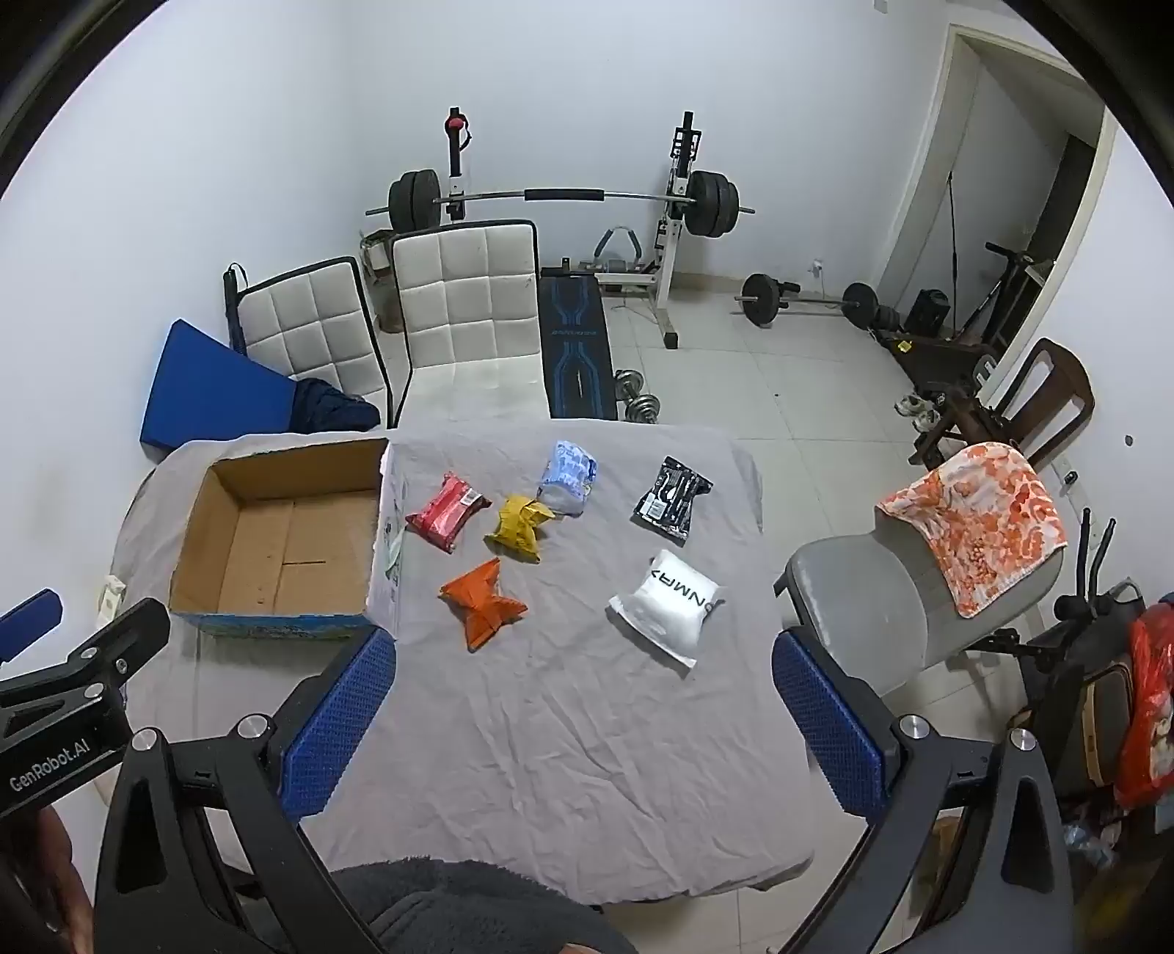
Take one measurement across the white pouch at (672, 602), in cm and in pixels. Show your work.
Actual span ~ 10.4 cm
Endpoints: (648, 638), (695, 571)
Apparent span = sqrt((695 - 648)**2 + (638 - 571)**2) = 82 px
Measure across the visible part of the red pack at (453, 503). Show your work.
Actual span ~ 10.0 cm
Endpoints: (425, 538), (469, 485)
Apparent span = sqrt((469 - 425)**2 + (538 - 485)**2) = 69 px
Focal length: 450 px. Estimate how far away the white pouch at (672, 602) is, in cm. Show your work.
Depth = focal length * actual span / apparent span = 450 * 10.4 / 82 = 57.1 cm
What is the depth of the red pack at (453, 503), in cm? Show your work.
Depth = focal length * actual span / apparent span = 450 * 10.0 / 69 = 65.2 cm
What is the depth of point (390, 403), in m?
1.216
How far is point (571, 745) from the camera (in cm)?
47.1
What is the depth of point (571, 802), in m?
0.432
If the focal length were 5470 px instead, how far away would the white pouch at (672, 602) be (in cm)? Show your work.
Depth = focal length * actual span / apparent span = 5470 * 10.4 / 82 = 693.8 cm
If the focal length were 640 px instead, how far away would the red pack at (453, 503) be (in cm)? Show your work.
Depth = focal length * actual span / apparent span = 640 * 10.0 / 69 = 92.8 cm
